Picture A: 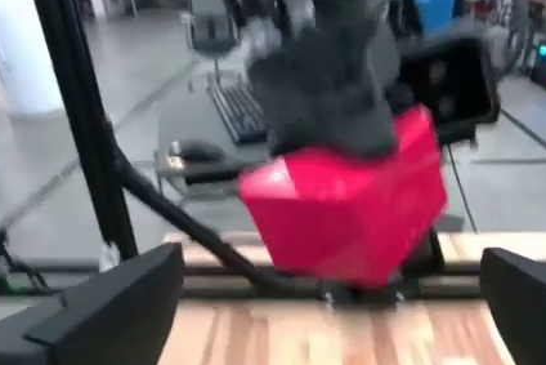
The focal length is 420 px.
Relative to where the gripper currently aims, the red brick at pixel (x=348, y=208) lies 0.1 in right and 0.5 in up.
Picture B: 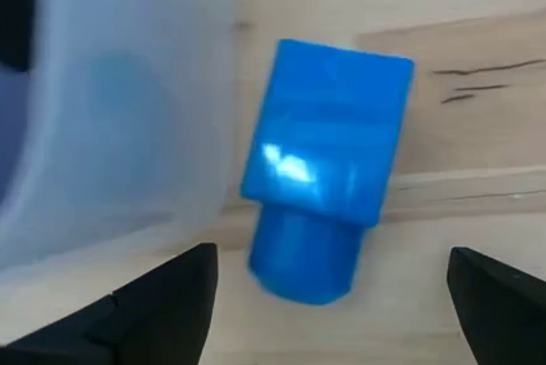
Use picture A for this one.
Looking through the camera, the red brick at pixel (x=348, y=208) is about 4.3 in away.
